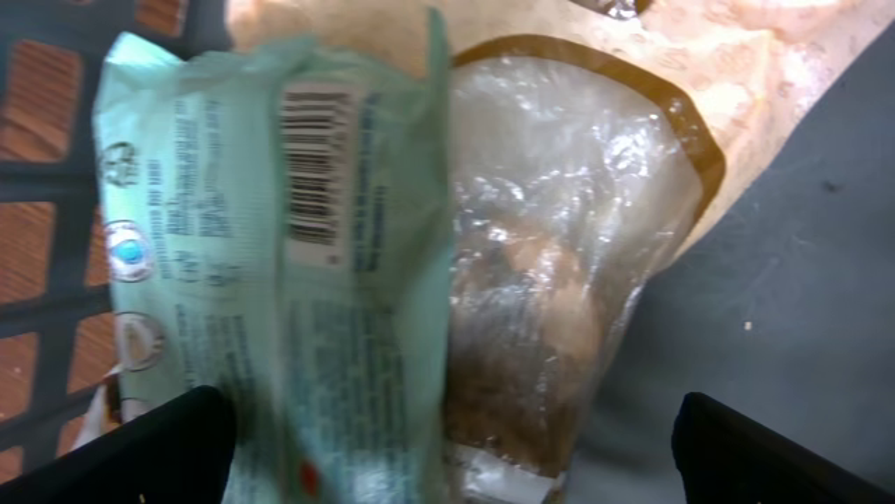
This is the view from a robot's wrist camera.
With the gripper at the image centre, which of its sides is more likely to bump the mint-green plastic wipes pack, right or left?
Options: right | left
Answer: left
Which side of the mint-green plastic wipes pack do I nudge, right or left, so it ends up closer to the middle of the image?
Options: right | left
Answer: left
